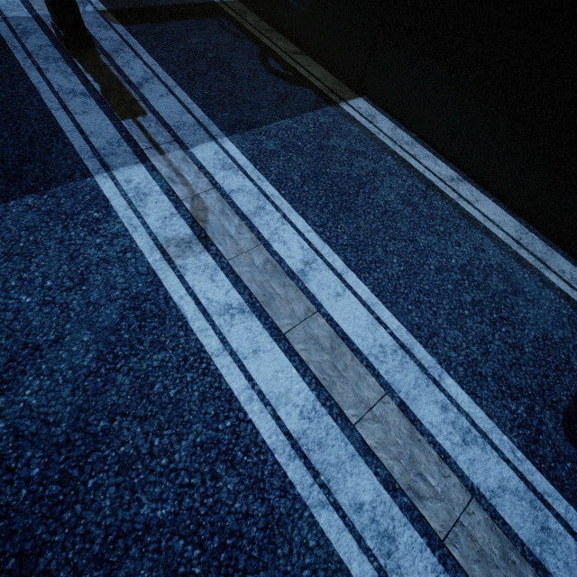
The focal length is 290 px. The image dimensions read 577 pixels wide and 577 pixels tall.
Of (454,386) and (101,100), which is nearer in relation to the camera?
(454,386)

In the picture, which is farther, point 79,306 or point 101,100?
point 101,100

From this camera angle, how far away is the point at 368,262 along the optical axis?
14.0 ft

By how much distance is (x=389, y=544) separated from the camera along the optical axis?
105 inches

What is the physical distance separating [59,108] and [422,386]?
6.95m

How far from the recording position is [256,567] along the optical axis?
2443 mm

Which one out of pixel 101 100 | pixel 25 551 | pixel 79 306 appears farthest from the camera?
pixel 101 100

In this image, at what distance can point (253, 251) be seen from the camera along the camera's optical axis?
3992 mm

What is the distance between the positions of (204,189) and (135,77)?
3303 mm

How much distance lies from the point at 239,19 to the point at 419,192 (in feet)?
22.3

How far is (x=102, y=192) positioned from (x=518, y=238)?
6.78 m

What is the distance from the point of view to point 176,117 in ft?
16.9

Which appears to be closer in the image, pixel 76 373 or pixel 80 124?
pixel 76 373

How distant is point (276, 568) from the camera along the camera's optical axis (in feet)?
8.07

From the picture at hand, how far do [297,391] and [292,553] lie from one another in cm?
136

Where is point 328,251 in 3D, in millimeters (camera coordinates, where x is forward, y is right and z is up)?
(4238, 589, 550)

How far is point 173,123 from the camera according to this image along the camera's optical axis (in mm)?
5109

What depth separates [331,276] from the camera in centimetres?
403

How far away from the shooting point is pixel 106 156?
4.44 meters

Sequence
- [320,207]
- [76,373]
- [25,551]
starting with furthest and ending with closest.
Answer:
[320,207] > [76,373] > [25,551]

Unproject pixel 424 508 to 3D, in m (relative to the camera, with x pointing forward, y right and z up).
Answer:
(2.83, 1.33, -2.16)

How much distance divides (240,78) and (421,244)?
16.8ft

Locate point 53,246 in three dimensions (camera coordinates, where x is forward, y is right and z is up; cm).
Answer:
(357, -290, 52)
